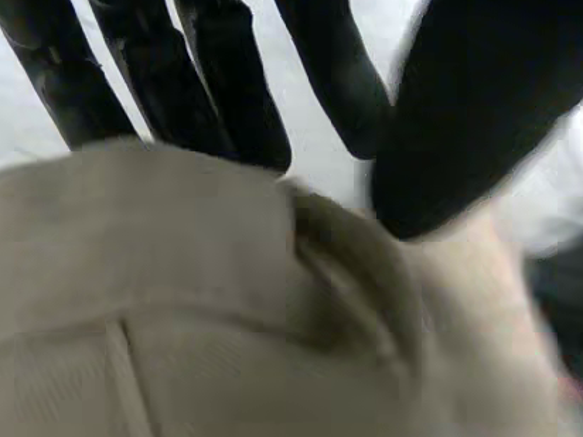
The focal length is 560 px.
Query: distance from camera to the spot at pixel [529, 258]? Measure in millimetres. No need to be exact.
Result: 1543mm
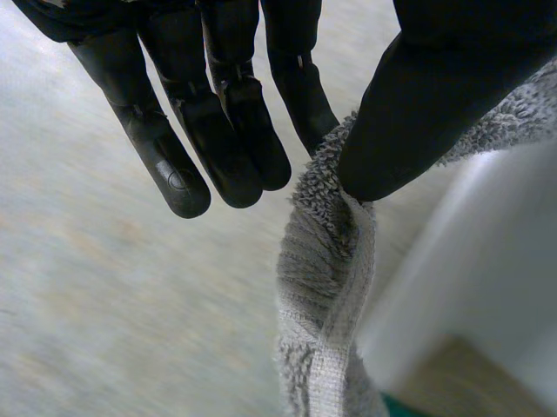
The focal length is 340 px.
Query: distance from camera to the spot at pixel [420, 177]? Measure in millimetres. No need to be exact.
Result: 612mm
